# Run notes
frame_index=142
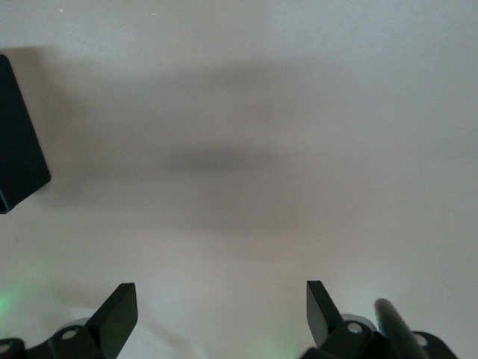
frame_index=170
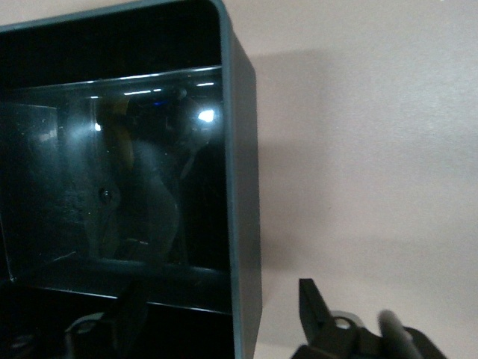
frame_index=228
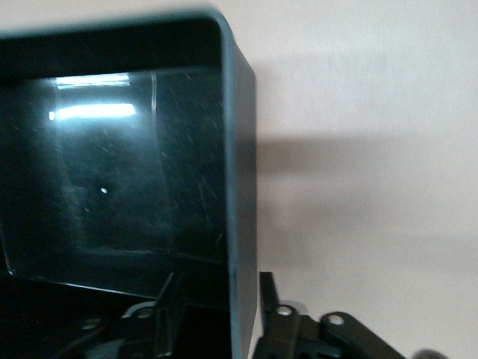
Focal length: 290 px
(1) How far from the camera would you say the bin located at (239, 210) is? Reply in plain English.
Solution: The bin located at (239, 210) has a depth from the camera of 163 millimetres.
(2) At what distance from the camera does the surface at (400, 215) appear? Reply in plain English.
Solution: The distance between the lens and the surface at (400, 215) is 226 millimetres.
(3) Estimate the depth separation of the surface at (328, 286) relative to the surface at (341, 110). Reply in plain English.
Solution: Seen from the camera, the surface at (328, 286) lies further off than the surface at (341, 110) by about 34 millimetres.
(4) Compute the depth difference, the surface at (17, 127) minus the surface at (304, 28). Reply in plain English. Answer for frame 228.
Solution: The surface at (17, 127) is farther from the camera than the surface at (304, 28) by 85 millimetres.
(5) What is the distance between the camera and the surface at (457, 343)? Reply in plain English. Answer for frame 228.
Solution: The depth of the surface at (457, 343) is 237 millimetres.
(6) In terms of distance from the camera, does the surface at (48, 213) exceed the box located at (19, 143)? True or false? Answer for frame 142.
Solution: true
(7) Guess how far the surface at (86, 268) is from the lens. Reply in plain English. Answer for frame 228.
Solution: The z-distance from the camera to the surface at (86, 268) is 317 millimetres.
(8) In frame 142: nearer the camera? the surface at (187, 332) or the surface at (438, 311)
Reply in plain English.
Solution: Comparing the surface at (187, 332) with the surface at (438, 311), the nearer to the camera is the surface at (438, 311).
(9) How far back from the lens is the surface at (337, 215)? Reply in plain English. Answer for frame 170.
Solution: Measured from the camera, the surface at (337, 215) is 240 millimetres away.
